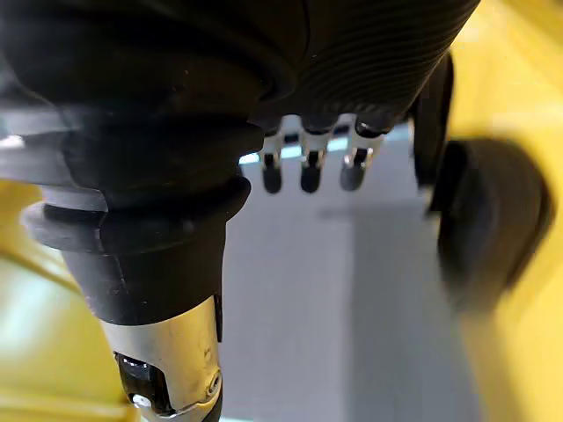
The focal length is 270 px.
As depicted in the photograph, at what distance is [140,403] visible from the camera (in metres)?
0.091

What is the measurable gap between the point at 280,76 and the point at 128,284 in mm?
65

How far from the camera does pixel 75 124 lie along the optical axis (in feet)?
0.155

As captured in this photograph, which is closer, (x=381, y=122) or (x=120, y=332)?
(x=120, y=332)

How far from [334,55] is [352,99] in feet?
0.062

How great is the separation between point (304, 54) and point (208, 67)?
0.029 meters

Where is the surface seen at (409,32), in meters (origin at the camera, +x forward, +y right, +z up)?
(0.065, 0.033, 0.046)

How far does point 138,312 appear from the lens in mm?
76

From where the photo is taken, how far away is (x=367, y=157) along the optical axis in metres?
0.172

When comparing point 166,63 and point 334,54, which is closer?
point 166,63

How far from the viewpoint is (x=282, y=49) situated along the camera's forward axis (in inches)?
2.27

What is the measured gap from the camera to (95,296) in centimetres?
7.2

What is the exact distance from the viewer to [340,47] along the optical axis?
0.067 m

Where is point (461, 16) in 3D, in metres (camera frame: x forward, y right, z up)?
(0.067, 0.048, 0.052)

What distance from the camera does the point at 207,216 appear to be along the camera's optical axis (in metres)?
0.066

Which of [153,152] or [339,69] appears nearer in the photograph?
[153,152]

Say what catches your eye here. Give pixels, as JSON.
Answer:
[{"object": "yellow shelf", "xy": [529, 351]}, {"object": "blurred black plastic housing", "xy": [492, 221]}]

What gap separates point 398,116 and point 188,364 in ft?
0.400
